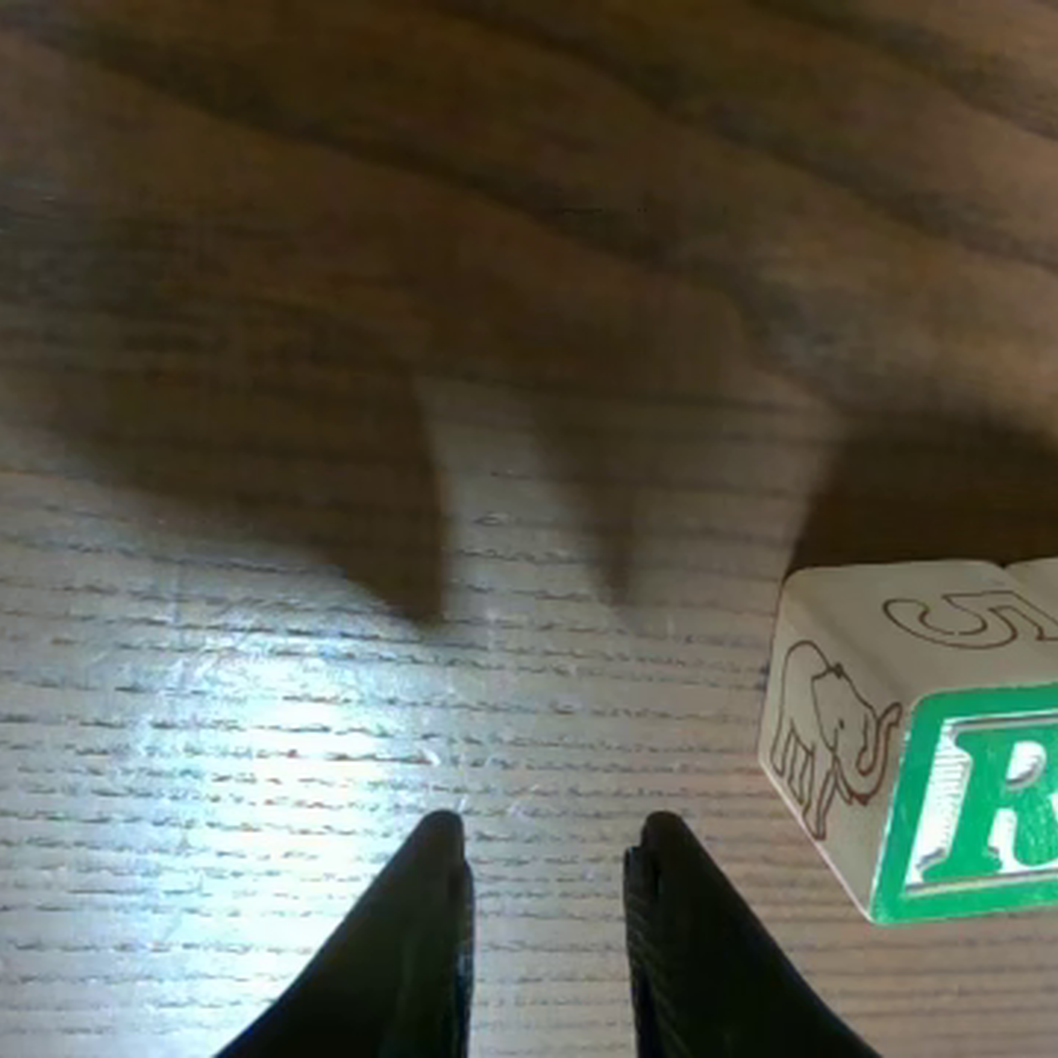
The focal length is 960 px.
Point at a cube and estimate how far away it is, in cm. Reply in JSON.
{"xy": [956, 709], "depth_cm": 9.5}
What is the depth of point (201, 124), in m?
0.089
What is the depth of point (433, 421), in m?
0.104
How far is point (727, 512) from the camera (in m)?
0.115
